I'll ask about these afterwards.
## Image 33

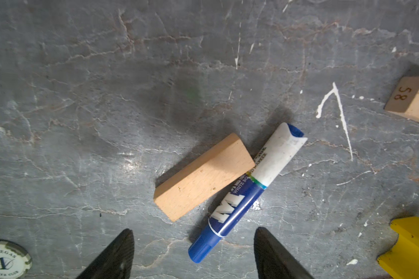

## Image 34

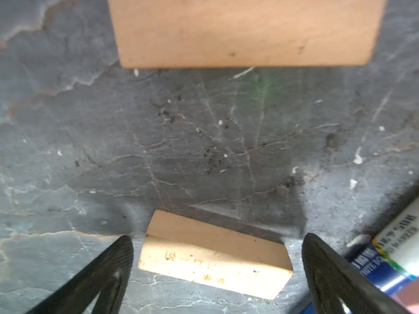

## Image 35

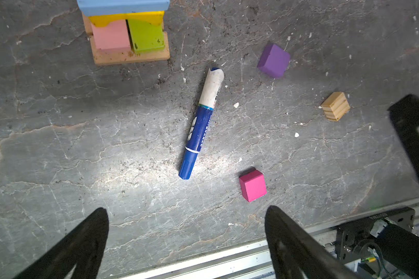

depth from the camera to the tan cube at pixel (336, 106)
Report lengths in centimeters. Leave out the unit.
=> 25.7
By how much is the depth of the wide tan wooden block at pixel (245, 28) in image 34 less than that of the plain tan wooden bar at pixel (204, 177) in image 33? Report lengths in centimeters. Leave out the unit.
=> 7.3
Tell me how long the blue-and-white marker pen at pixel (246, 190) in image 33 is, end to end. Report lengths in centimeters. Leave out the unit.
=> 13.1
